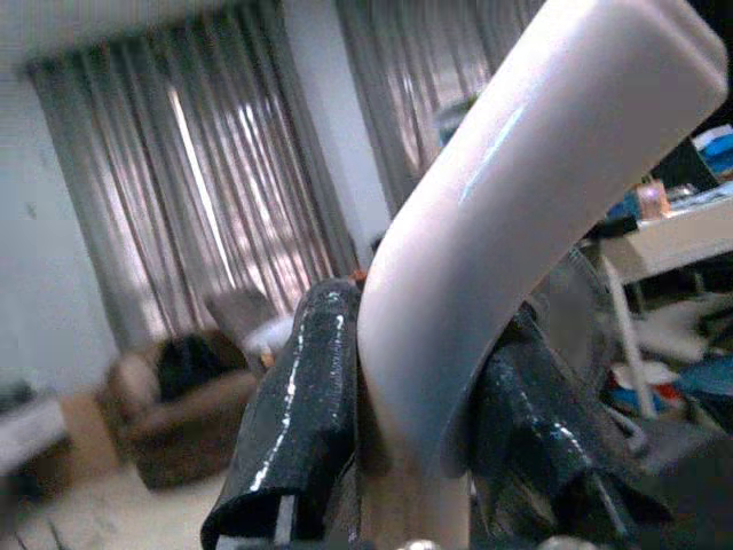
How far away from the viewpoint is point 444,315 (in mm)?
65

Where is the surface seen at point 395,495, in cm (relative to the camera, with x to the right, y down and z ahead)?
(0.4, 3.5, 7.3)

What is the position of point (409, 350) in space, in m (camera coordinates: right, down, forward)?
(0.006, 0.012, 0.067)

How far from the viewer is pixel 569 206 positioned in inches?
2.49

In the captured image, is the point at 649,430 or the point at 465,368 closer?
the point at 465,368

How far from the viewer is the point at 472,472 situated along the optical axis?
0.231ft

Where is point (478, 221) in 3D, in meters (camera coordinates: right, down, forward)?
(0.015, -0.006, 0.063)

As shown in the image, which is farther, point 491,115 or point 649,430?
point 649,430

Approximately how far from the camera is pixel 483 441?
6.4cm

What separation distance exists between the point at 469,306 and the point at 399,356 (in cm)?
1.2

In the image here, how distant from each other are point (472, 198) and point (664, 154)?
0.094 ft

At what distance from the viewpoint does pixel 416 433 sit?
0.07 meters

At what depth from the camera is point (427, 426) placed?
69 mm

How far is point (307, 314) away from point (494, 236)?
0.101 feet

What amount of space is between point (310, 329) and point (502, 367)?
0.091ft

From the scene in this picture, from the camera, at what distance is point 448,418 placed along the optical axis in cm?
6.9

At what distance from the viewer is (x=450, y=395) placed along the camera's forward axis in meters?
0.07

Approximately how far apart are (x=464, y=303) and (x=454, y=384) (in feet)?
0.04

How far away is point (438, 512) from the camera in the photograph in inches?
2.92

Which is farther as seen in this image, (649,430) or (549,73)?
(649,430)

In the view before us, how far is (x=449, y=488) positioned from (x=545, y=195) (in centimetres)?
4.7
